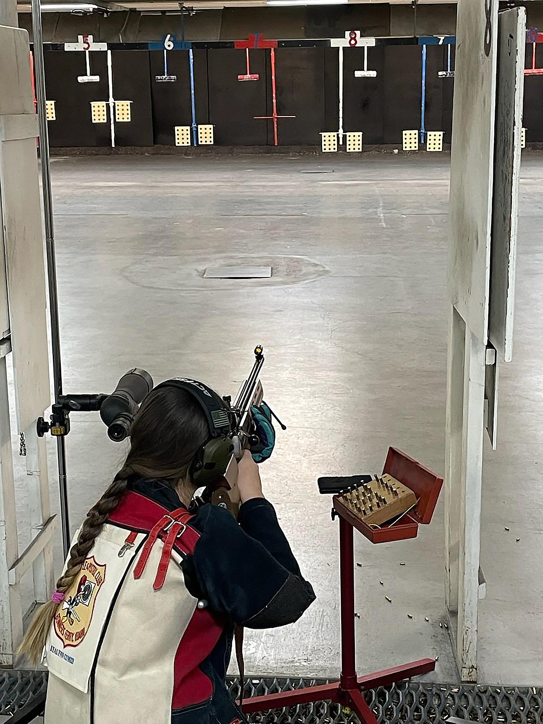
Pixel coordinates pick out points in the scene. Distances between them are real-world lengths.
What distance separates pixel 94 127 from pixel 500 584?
17.1 m

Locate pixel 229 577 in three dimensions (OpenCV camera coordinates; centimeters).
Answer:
(-7, 36, 153)

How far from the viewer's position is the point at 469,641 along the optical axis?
8.03ft

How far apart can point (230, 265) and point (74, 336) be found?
2447mm

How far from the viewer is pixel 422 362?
543cm

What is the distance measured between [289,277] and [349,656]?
559cm

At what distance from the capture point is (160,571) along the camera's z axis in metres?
1.53

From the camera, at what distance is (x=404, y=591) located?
2971 millimetres

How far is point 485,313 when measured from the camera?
2121 millimetres

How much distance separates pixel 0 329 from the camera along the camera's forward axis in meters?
2.42

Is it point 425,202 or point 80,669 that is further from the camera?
point 425,202

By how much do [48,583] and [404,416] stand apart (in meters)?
2.21

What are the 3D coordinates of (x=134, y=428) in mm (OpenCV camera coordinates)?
(-245, 119, 1633)

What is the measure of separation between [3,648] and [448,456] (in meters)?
1.41

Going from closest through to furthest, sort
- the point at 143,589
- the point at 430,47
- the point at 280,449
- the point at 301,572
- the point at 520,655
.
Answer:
the point at 143,589
the point at 520,655
the point at 301,572
the point at 280,449
the point at 430,47

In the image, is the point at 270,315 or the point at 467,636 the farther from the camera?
the point at 270,315

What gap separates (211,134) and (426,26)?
4.93 m

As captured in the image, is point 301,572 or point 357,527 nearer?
point 357,527

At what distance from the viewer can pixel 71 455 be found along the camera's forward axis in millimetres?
4160

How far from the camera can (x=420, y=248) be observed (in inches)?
339

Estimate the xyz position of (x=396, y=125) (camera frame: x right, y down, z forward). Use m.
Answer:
(2.48, -4.71, 18.09)

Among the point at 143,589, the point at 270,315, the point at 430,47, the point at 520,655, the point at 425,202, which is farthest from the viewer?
the point at 430,47

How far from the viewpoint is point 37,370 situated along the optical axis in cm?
267
